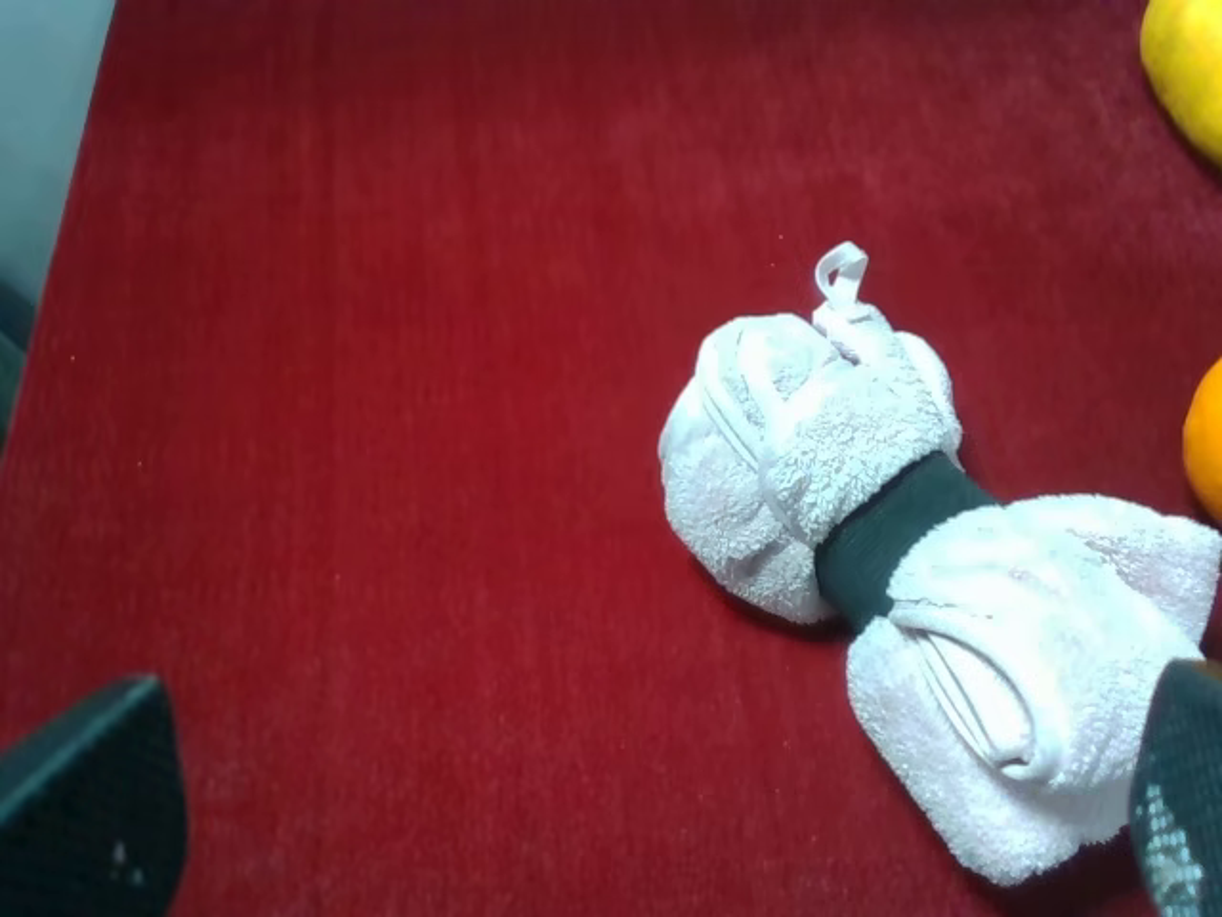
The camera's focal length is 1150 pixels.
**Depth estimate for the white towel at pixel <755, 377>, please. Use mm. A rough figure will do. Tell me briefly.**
Maybe 346 millimeters.

